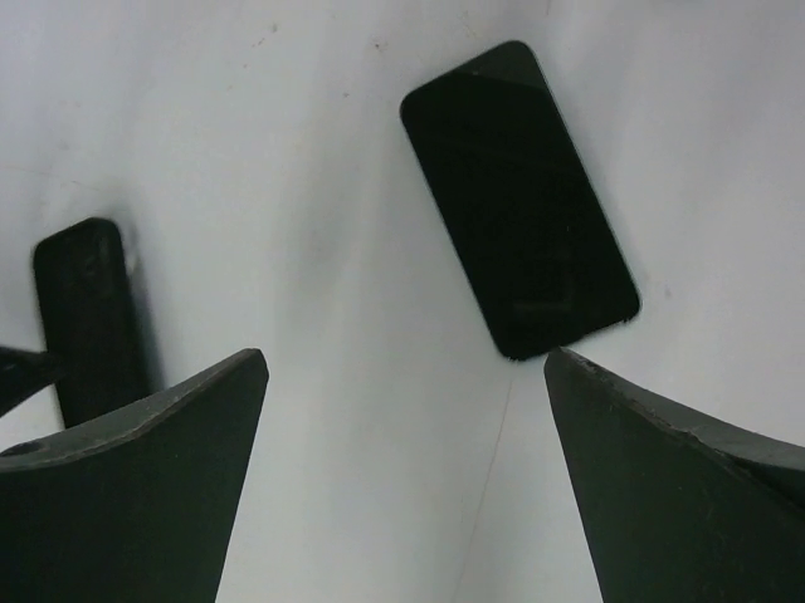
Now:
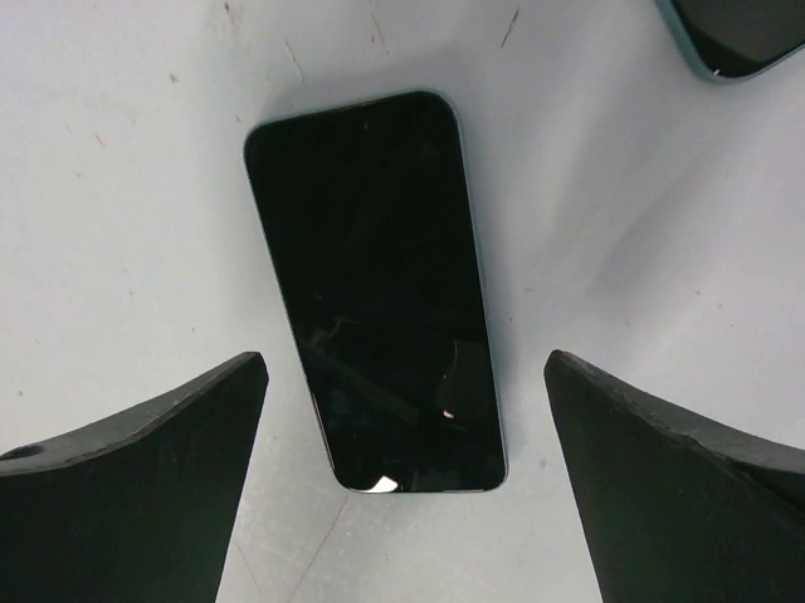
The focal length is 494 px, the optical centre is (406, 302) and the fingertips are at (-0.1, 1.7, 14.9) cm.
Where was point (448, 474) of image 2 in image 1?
[593, 313]
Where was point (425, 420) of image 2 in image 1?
[566, 277]
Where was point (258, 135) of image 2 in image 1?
[408, 97]
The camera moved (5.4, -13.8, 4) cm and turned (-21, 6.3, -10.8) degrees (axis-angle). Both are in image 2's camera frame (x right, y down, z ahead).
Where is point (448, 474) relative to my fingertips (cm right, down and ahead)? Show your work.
Match in image 1: (593, 313)
Lens distortion: small
Without the rotation = (593, 313) rotated by (21, -6.3, 10.8) degrees = (552, 160)
Parallax in y = 160 − 474 = -314 px
Pixels from centre = 160 − 302 = -142 px
Depth = (focal length × move down − pixels from centre × move ahead) / parallax = (494 × (-13.8) − (-142) × 4) / (-314) = (-6817.2 − (-568)) / (-314) = -6249.2 / (-314) = 19.9 cm
Right of the camera = (x − centre x) × depth / focal length = (448 − 406) × 19.9 / 494 = 1.7 cm
Down from the camera = (y − centre y) × depth / focal length = (474 − 302) × 19.9 / 494 = 6.9 cm
From the fingertips = (right, down, depth) − fingertips = (1.7, 6.9, 19.9) − (-0.1, 1.7, 14.9) = (1.8, 5.2, 5.0) cm
Would the fingertips close on that exact spot? no
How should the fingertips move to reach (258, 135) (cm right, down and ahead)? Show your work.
Match in image 1: (408, 97)
Lens distortion: small
Without the rotation = (408, 97) rotated by (21, -6.3, 10.8) degrees = (416, -167)
Parallax in y = -167 − 135 = -302 px
Pixels from centre = -167 − 302 = -469 px
Depth = (focal length × move down − pixels from centre × move ahead) / parallax = (494 × (-13.8) − (-469) × 4) / (-302) = (-6817.2 − (-1876)) / (-302) = -4941.2 / (-302) = 16.4 cm
Right of the camera = (x − centre x) × depth / focal length = (258 − 406) × 16.4 / 494 = -4.9 cm
Down from the camera = (y − centre y) × depth / focal length = (135 − 302) × 16.4 / 494 = -5.5 cm
From the fingertips = (right, down, depth) − fingertips = (-4.9, -5.5, 16.4) − (-0.1, 1.7, 14.9) = (-4.8, -7.2, 1.5) cm
Would the fingertips close on that exact spot? no
